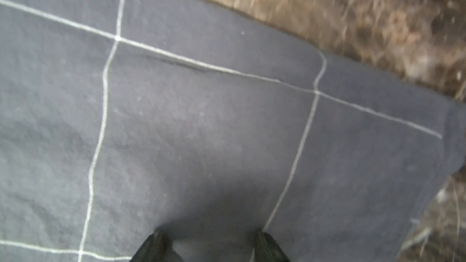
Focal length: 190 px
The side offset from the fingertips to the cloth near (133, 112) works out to 3.5 centimetres to the left.
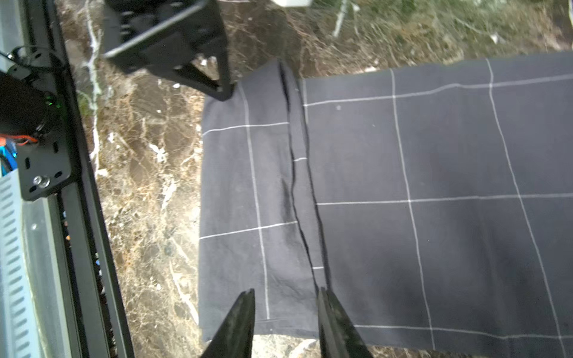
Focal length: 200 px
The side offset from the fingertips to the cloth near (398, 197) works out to 10.4 centimetres to the right.
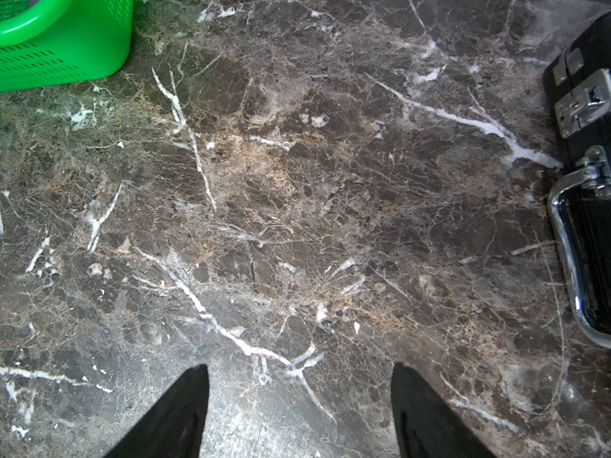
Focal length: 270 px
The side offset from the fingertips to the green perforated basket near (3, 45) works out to 25.7 centimetres to the left.
